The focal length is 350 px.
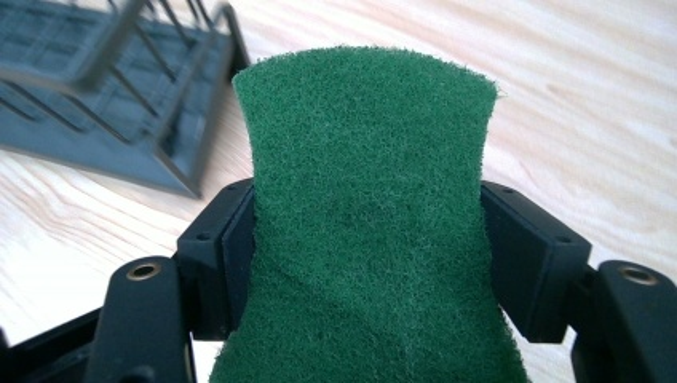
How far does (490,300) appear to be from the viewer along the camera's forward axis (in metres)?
0.080

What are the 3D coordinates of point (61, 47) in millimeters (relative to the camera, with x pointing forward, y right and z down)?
(201, -161, -84)

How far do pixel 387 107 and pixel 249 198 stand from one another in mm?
40

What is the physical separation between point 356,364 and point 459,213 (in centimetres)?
4.1

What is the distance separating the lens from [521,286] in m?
0.073

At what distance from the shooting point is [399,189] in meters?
0.081

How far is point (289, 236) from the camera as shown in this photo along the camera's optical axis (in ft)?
0.267

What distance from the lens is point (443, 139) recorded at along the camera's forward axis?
0.275 ft

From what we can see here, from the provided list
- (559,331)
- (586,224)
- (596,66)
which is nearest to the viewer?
(559,331)

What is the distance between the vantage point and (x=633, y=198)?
0.646ft

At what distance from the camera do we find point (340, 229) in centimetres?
8.0

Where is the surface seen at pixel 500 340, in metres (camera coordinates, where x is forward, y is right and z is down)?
(0.078, 0.037, 0.034)

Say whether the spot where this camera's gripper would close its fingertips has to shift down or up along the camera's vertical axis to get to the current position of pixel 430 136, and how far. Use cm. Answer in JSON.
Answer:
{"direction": "up", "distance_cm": 2.0}

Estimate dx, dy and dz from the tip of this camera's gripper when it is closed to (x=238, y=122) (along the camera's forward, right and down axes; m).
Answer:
(0.109, -0.072, -0.051)

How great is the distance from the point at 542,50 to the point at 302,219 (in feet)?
0.784

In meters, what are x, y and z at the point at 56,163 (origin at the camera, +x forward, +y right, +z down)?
(0.214, -0.175, -0.017)

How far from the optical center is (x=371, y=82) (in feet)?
0.280

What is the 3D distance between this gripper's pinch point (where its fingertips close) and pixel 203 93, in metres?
0.127

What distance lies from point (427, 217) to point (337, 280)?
2.5 centimetres

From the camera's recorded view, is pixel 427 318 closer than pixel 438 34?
Yes

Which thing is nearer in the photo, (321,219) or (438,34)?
(321,219)

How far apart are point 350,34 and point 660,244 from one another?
0.226 m

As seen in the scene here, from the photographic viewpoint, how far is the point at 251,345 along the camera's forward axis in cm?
7.7

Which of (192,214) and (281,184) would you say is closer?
(281,184)

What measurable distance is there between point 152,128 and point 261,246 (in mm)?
108

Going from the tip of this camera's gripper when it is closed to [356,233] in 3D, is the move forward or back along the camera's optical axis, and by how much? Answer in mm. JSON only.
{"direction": "back", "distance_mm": 32}

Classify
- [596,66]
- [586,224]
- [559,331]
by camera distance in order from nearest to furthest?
[559,331], [586,224], [596,66]
